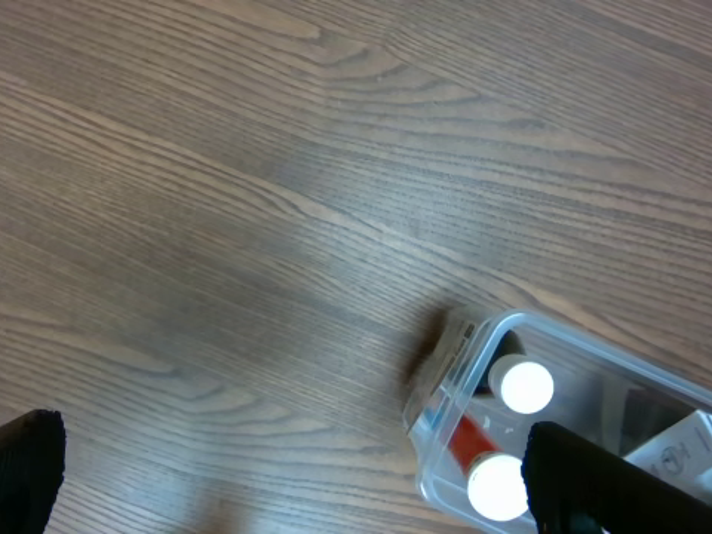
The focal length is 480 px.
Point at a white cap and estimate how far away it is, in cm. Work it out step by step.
Location: (519, 377)
Edge pixels: (498, 359), (544, 405)
Apparent size = √((544 − 498)² + (405 − 359)²) = 65 px
Real size ≈ 3.4 cm
Depth = focal length × real size ÷ apparent size = 480 × 3.4 ÷ 65 = 25.1 cm
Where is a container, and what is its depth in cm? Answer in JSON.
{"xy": [598, 395], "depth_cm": 36.5}
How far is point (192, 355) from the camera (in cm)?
37.8
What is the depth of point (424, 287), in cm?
37.6
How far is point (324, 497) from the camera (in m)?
0.388
